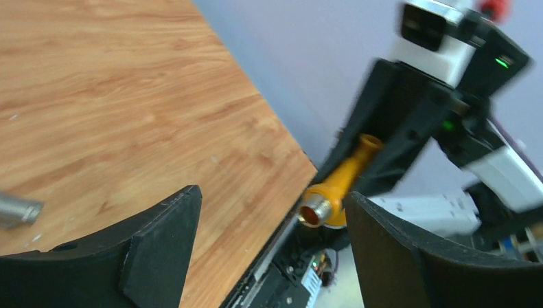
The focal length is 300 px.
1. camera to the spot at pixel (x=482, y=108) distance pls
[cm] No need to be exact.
30 cm.
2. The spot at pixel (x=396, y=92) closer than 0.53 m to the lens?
Yes.
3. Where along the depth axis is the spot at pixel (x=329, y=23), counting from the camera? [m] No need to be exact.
0.73 m.
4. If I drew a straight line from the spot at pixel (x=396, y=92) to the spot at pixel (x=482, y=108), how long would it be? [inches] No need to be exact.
5 in.
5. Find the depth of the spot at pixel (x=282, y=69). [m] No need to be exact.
0.82 m.
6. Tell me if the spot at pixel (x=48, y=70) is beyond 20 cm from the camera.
Yes.
